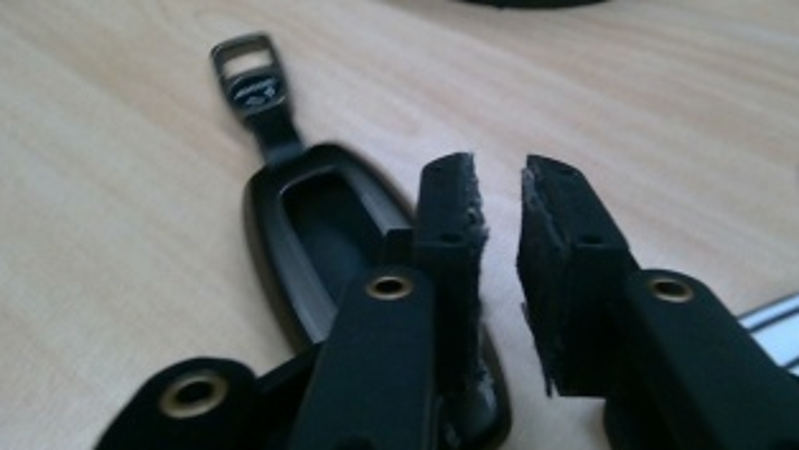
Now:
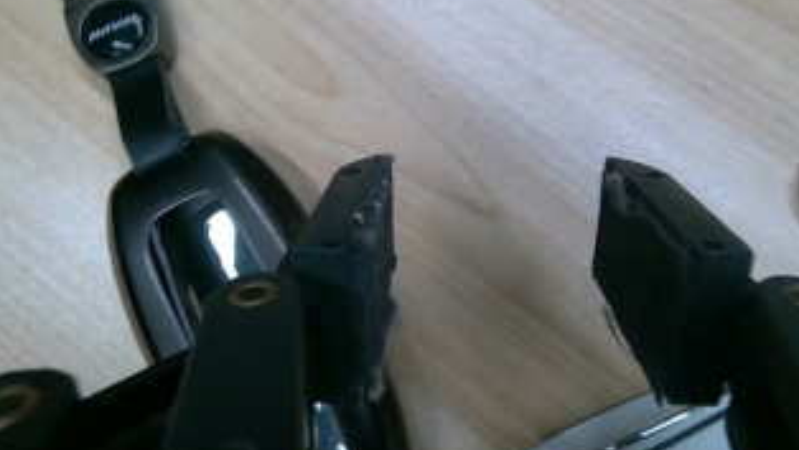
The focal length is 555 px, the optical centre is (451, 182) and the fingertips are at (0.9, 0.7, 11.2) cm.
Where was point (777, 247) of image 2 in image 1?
[795, 224]
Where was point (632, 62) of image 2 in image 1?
[644, 108]
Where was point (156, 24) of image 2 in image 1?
[284, 88]
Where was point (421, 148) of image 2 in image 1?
[487, 166]
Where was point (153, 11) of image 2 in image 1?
[282, 81]
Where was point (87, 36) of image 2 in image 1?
[234, 95]
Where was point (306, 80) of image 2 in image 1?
[394, 126]
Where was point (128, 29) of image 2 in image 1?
[264, 89]
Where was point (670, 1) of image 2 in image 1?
[663, 72]
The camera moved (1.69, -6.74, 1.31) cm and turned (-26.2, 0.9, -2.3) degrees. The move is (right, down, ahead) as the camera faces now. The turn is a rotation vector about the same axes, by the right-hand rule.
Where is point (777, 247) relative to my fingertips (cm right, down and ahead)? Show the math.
Match in image 1: (795, 224)
Lens distortion: small
Without the rotation = (795, 224) rotated by (26.2, -0.9, 2.3) degrees = (809, -25)
Shift in y = -25 - 247 = -272 px
Pixels from centre = -25 - 182 = -207 px
Depth = (focal length * move down - pixels from centre * move ahead) / shift = (555 * (-6.74) - (-207) * 1.31) / (-272) = (-3740.7 - (-271.17)) / (-272) = -3469.53 / (-272) = 12.8 cm
Right of the camera = (x - centre x) * depth / focal length = (777 - 451) * 12.8 / 555 = 7.5 cm
Down from the camera = (y - centre y) * depth / focal length = (247 - 182) * 12.8 / 555 = 1.5 cm
From the fingertips = (right, down, depth) - fingertips = (7.5, 1.5, 12.8) - (0.9, 0.7, 11.2) = (6.6, 0.8, 1.6) cm
Between the fingers? no
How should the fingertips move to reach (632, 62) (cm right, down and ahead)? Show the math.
Match in image 1: (644, 108)
Lens distortion: small
Without the rotation = (644, 108) rotated by (26.2, -0.9, 2.3) degrees = (678, -178)
Shift in y = -178 - 62 = -240 px
Pixels from centre = -178 - 182 = -360 px
Depth = (focal length * move down - pixels from centre * move ahead) / shift = (555 * (-6.74) - (-360) * 1.31) / (-240) = (-3740.7 - (-471.6)) / (-240) = -3269.1 / (-240) = 13.6 cm
Right of the camera = (x - centre x) * depth / focal length = (632 - 451) * 13.6 / 555 = 4.4 cm
Down from the camera = (y - centre y) * depth / focal length = (62 - 182) * 13.6 / 555 = -2.9 cm
From the fingertips = (right, down, depth) - fingertips = (4.4, -2.9, 13.6) - (0.9, 0.7, 11.2) = (3.5, -3.6, 2.4) cm
Between the fingers? no
